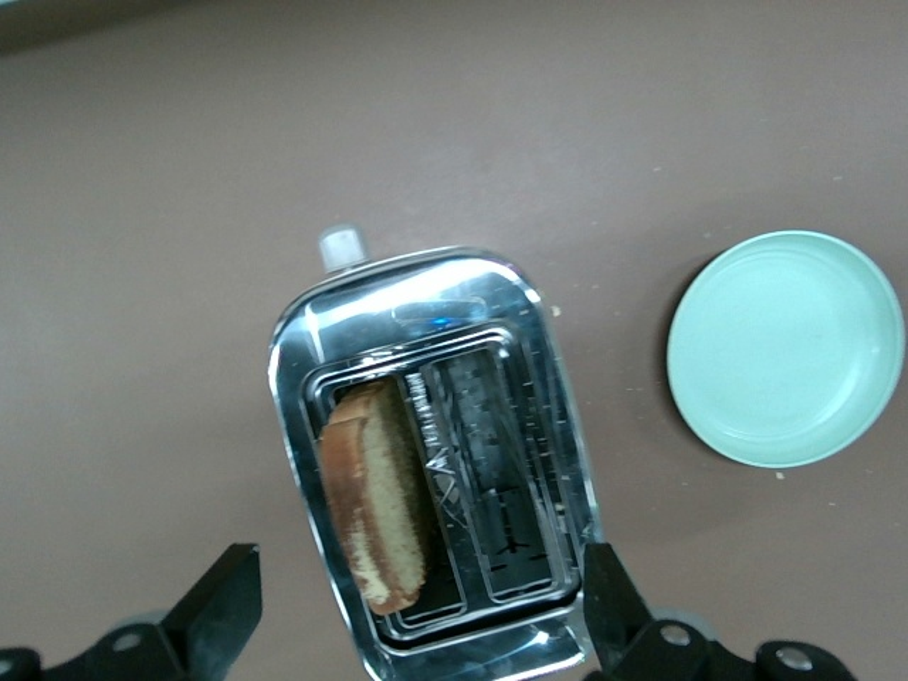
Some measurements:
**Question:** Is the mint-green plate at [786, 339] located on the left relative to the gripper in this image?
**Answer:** No

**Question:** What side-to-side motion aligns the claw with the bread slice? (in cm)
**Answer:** 3.0 cm to the left, approximately.

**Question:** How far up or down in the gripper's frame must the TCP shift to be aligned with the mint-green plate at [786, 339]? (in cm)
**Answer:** In the tool frame, the vertical correction needed to align with the mint-green plate at [786, 339] is 4.1 cm up.

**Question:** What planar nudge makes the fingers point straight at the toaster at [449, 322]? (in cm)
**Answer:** Correction is 0.5 cm to the right and 6.4 cm up.

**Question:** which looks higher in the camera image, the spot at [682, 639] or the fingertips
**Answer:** In the camera image, the fingertips appear higher than the spot at [682, 639].

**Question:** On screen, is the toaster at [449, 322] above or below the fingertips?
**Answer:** The toaster at [449, 322] appears above the fingertips in the shot.

